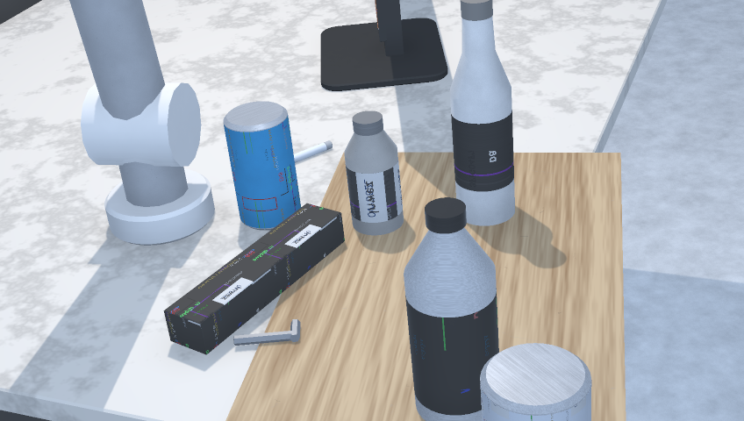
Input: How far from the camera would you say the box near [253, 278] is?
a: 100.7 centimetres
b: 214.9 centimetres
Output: a
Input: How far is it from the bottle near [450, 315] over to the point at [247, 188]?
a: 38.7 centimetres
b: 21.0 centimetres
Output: a
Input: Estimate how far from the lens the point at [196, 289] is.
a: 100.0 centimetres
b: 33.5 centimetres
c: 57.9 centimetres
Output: a
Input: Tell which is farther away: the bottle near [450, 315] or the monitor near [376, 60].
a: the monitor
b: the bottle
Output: a
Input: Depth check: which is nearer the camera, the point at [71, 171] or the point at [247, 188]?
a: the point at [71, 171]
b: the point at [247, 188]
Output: b
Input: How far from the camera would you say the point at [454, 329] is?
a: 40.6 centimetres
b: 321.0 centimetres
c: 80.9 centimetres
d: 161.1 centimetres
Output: c
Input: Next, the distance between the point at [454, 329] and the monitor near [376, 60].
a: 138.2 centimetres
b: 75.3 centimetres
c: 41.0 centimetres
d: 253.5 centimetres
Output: b
